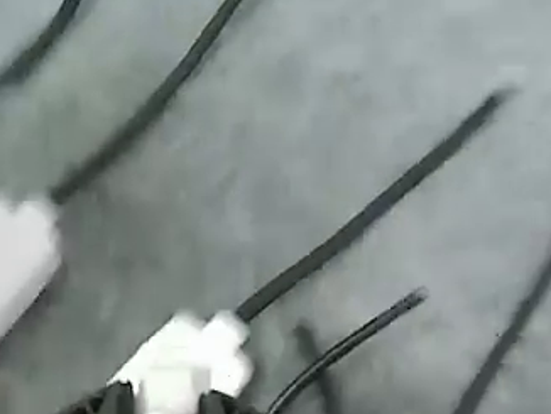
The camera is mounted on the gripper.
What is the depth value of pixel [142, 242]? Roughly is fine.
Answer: It's 25 centimetres away.
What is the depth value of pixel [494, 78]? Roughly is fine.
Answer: It's 30 centimetres away.
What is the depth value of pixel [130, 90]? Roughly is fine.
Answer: It's 27 centimetres away.
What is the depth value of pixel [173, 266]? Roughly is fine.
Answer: It's 25 centimetres away.
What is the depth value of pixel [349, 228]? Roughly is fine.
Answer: It's 26 centimetres away.
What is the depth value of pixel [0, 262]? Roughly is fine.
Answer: It's 22 centimetres away.
